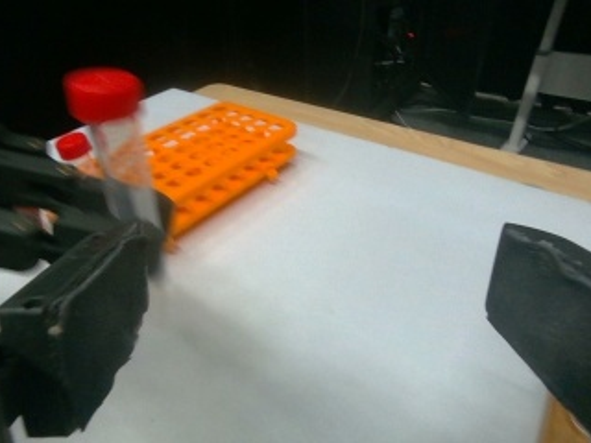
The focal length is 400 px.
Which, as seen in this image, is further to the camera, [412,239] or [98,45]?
[98,45]

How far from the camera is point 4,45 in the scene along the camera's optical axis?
0.911m

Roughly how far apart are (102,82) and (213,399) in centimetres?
19.5

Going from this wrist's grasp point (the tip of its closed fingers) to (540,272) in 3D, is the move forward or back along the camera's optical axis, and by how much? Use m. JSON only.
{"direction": "back", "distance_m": 0.033}

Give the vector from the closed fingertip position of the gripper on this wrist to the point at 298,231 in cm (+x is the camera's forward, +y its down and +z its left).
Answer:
(25.0, 0.3, 0.1)

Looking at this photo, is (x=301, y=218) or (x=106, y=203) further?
(x=301, y=218)

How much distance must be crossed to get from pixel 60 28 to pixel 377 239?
109.3cm

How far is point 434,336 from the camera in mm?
272

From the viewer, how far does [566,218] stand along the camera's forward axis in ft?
1.186

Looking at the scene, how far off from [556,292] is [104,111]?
12.0cm

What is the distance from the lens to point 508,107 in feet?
6.567

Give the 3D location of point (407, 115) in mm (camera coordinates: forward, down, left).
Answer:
(1990, -520, -544)

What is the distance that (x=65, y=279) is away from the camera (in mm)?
66

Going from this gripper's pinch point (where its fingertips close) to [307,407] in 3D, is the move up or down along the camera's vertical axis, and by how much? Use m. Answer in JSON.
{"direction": "down", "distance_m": 0.103}

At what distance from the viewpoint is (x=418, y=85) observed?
7.044 ft

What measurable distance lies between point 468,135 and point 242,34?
106.5 centimetres

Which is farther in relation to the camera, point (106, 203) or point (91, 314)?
point (106, 203)

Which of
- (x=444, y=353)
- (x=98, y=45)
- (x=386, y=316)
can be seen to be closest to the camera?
(x=444, y=353)

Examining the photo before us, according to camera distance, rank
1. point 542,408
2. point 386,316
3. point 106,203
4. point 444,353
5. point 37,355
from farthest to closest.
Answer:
point 386,316 → point 444,353 → point 542,408 → point 106,203 → point 37,355

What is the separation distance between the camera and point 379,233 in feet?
1.171

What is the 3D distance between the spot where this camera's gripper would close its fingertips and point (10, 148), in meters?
0.137

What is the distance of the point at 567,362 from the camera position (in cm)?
7.4

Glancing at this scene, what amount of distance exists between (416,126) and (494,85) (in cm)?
46.3

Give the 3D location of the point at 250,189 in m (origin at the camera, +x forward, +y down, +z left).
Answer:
(0.419, -0.034, 0.048)

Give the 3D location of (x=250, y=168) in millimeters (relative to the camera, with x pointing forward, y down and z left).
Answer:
(407, -54, 46)

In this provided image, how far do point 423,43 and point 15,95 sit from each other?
175.5 cm

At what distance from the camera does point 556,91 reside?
4.911ft
